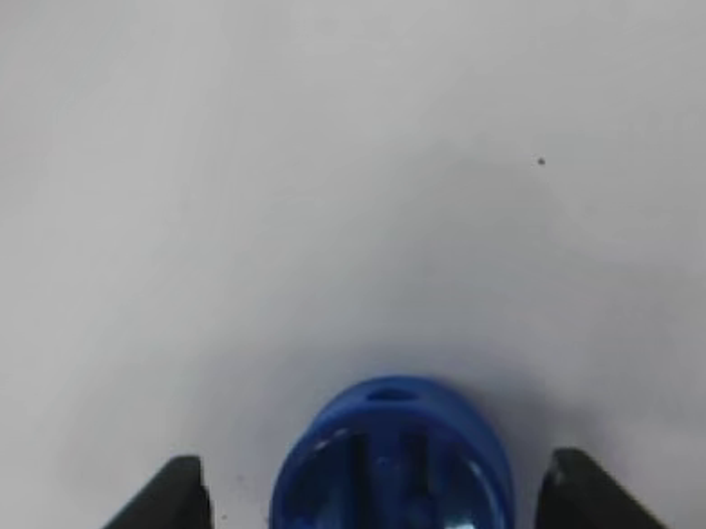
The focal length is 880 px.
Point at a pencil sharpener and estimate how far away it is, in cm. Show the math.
Position in the image: (394, 519)
Opposite edges: (269, 517), (513, 517)
Span in the image = 513 - 269 = 244 px
True span ~ 3.7 cm
Distance from the camera = focal length * true span / span in the image = 880 * 3.7 / 244 = 13.3 cm
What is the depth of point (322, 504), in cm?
13.2
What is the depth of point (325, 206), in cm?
14.3
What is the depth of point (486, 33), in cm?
13.5
